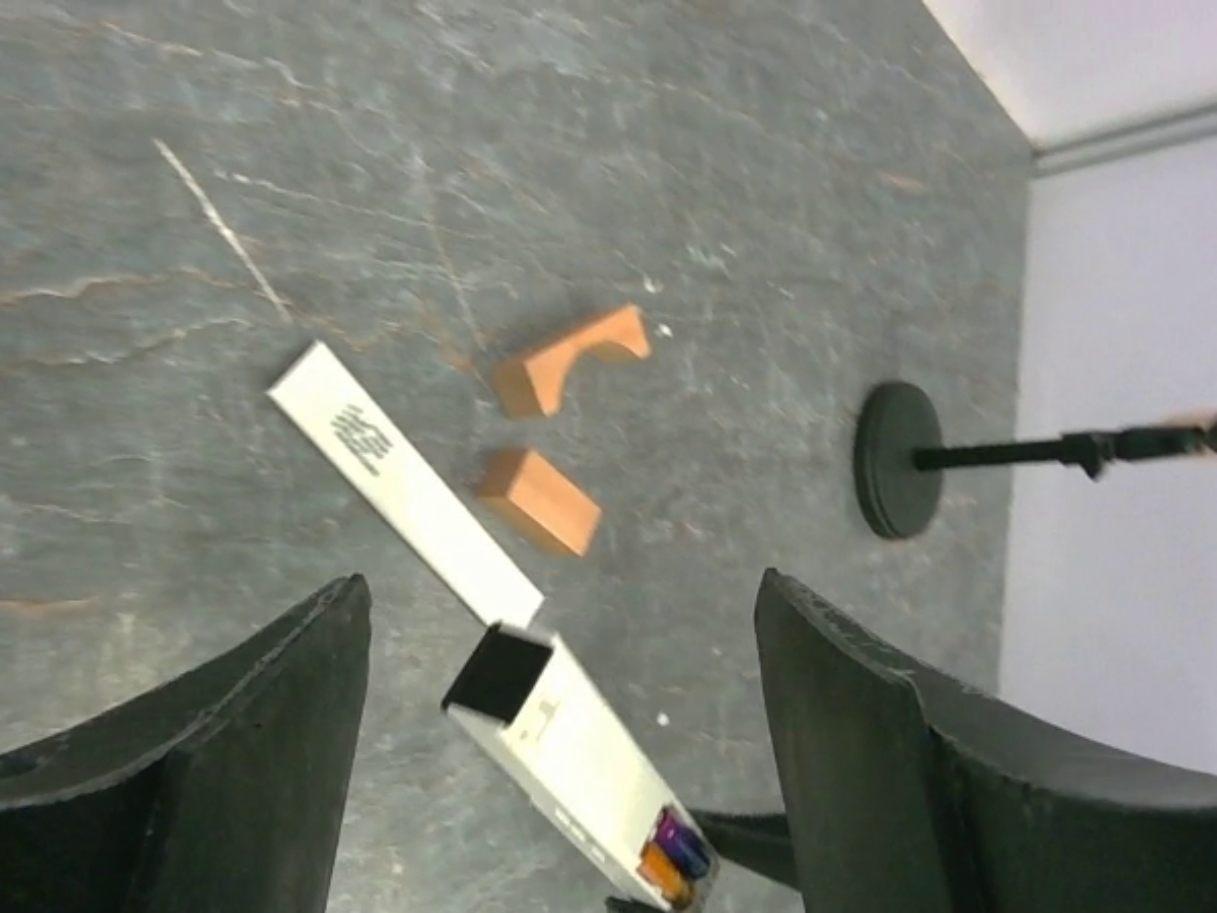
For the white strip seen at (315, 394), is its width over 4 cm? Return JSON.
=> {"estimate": false}
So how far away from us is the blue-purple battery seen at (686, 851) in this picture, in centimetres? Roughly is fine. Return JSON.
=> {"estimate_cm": 30}
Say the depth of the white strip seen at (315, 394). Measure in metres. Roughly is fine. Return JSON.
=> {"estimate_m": 0.32}
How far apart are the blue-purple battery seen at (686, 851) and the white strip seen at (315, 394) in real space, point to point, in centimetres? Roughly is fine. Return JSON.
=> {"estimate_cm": 21}
